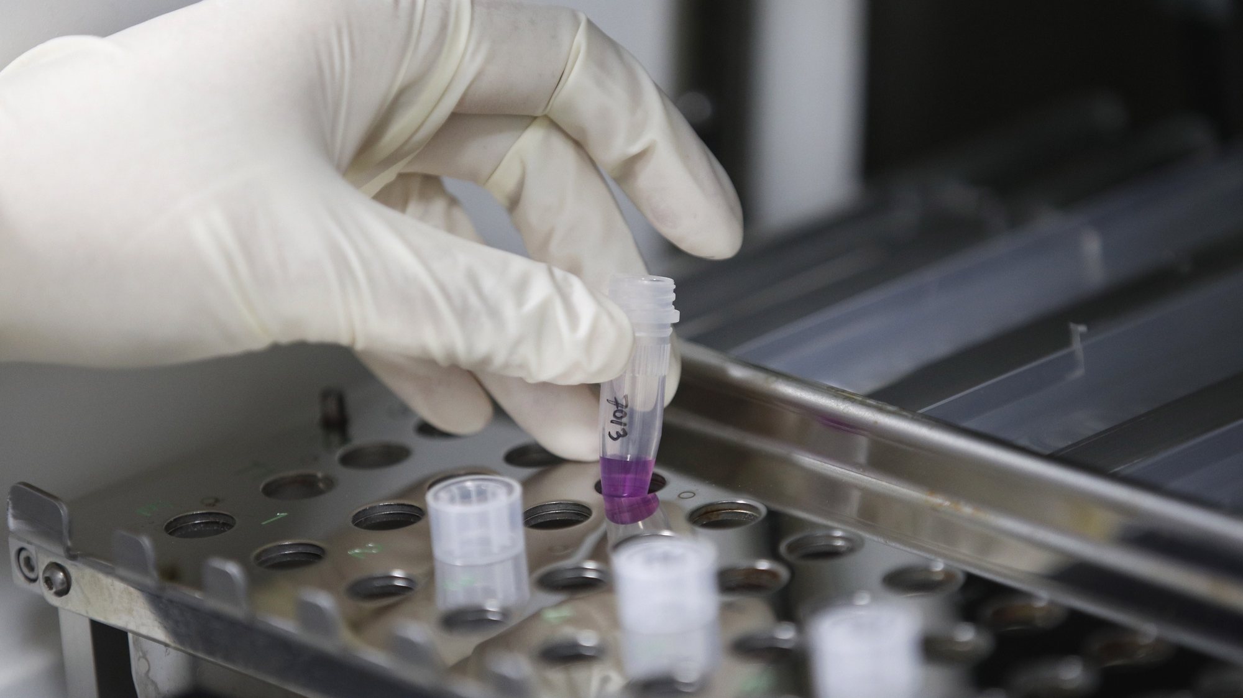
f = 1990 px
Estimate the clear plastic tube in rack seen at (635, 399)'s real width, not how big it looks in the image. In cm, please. Something like 1.1 centimeters.
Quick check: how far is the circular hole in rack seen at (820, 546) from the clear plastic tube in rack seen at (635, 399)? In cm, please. It comes to 4.1 centimeters.
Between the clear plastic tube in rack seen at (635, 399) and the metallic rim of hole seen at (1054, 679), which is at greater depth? The clear plastic tube in rack is further away.
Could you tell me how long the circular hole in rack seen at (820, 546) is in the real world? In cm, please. I'd guess 1.3 centimeters.
